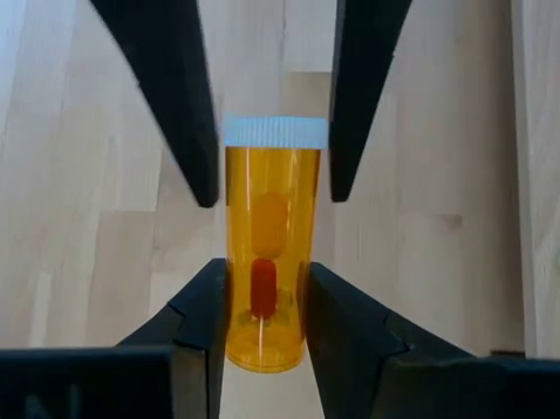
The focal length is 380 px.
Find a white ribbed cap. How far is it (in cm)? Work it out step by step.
Location: (252, 132)
Opposite edges: (223, 130), (327, 133)
Size in the image = sqrt((327 - 223)^2 + (133 - 130)^2) = 104 px
Actual size ≈ 2.6 cm
Distance = focal length * actual size / size in the image = 380 * 2.6 / 104 = 9.5 cm
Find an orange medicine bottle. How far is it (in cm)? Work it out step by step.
Location: (275, 145)
Opposite edges: (275, 117), (275, 371)
Size in the image = 371 - 117 = 254 px
Actual size ≈ 6.6 cm
Distance = focal length * actual size / size in the image = 380 * 6.6 / 254 = 9.9 cm
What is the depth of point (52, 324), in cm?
30.1
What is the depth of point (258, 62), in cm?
32.0
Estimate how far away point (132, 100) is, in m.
0.328
